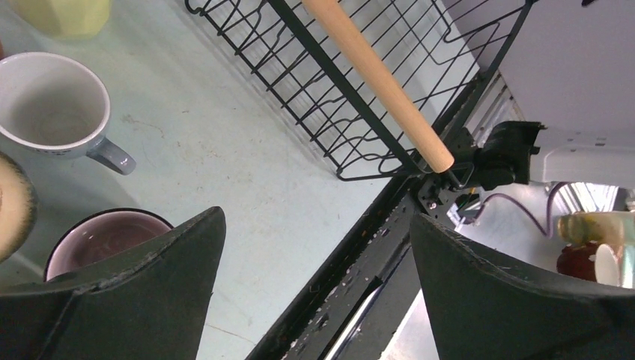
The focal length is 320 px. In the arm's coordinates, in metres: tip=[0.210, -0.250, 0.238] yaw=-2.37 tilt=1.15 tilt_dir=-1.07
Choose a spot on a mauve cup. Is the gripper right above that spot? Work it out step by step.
Mauve cup: at (113, 230)
Where the gripper would land: (207, 233)
Error right in the image ≈ -0.084 m
Error up in the image ≈ 0.000 m
Image right, in the arm's axes = (cos(yaw), sin(yaw)) = (cos(-2.37), sin(-2.37)) = (-0.717, -0.697)
Image up, in the arm's axes = (-sin(yaw), cos(yaw)) = (0.697, -0.717)
Move = error right · image right + error up · image up = -0.084 · (-0.717, -0.697) + 0.000 · (0.697, -0.717) = (0.060, 0.059) m
Target = tip + move = (0.210, -0.250) + (0.060, 0.059) = (0.270, -0.191) m
Distance to move = √(0.060² + 0.059²) = 0.084 m
Lined up (within 0.02 m)? 0.084 ≥ 0.02, so no
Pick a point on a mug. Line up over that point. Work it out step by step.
Mug: at (54, 94)
Where the gripper would land: (207, 233)
Error right in the image ≈ -0.137 m
Error up in the image ≈ 0.108 m
Image right, in the arm's axes = (cos(yaw), sin(yaw)) = (cos(-2.37), sin(-2.37)) = (-0.717, -0.697)
Image up, in the arm's axes = (-sin(yaw), cos(yaw)) = (0.697, -0.717)
Move = error right · image right + error up · image up = -0.137 · (-0.717, -0.697) + 0.108 · (0.697, -0.717) = (0.174, 0.018) m
Target = tip + move = (0.210, -0.250) + (0.174, 0.018) = (0.384, -0.232) m
Distance to move = √(0.174² + 0.018²) = 0.175 m
Lined up before moving (within 0.02 m)? 0.175 ≥ 0.02, so no
